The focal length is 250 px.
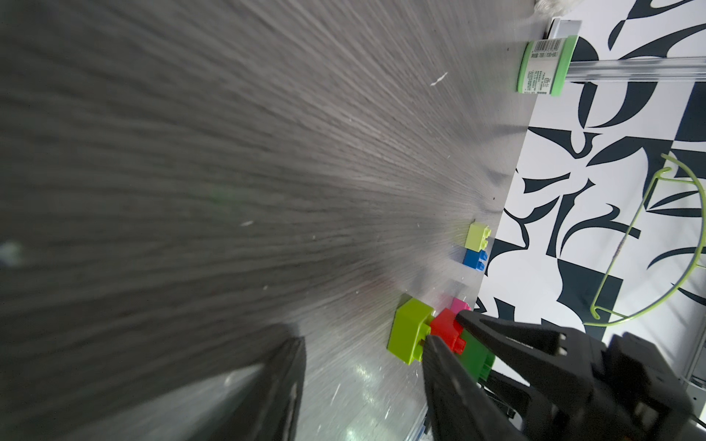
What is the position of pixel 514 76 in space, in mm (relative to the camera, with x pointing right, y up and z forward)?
(202, 165, 321)

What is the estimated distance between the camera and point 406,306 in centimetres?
18.3

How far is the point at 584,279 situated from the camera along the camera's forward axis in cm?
64.5

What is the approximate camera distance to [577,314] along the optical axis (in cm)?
65.0

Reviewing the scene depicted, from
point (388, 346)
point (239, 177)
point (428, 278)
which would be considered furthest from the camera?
point (428, 278)

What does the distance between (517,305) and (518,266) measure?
106mm

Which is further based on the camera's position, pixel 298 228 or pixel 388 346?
pixel 388 346

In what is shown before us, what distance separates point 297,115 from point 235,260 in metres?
0.041

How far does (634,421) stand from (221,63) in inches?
8.19

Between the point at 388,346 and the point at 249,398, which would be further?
the point at 388,346

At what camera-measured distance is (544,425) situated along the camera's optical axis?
0.515 feet

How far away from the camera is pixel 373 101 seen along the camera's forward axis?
0.096 m

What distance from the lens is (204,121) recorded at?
0.170ft

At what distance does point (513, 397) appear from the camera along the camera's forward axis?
0.185 meters

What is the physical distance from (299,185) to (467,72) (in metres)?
0.160

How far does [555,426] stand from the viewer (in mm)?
156

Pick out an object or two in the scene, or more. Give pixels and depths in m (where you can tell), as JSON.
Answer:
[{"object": "blue brick", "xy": [474, 260], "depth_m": 0.355}, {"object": "pink brick", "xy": [459, 306]}]

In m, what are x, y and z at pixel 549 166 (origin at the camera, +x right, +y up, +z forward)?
(0.532, 0.120, 0.691)
